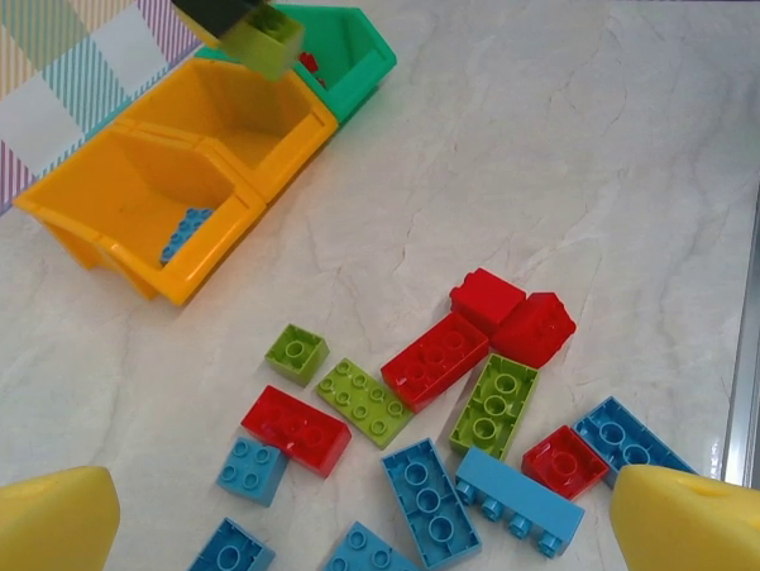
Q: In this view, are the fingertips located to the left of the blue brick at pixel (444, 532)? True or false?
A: true
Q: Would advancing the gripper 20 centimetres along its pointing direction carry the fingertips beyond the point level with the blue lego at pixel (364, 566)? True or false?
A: true
